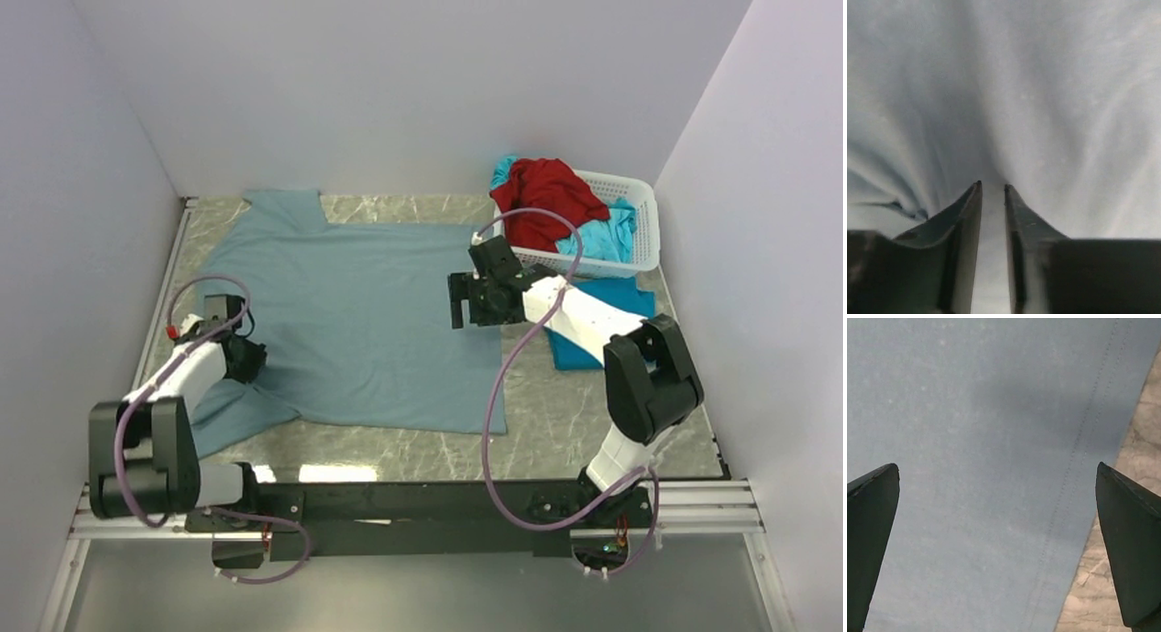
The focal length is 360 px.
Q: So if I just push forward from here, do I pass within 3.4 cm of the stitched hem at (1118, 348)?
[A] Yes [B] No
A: [B]
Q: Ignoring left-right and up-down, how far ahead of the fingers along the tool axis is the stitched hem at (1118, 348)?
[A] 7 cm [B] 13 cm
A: [A]
